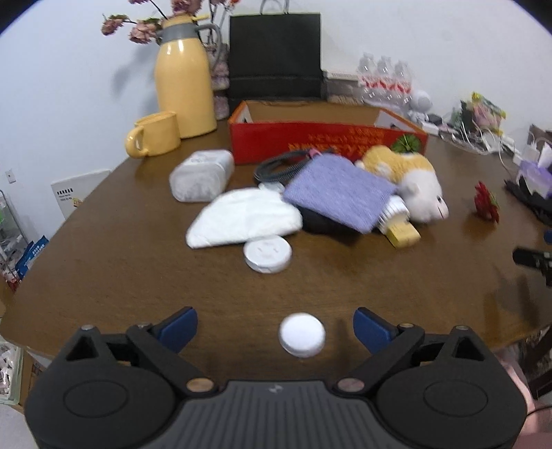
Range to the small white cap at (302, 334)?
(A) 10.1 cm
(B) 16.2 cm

(B) 16.2 cm

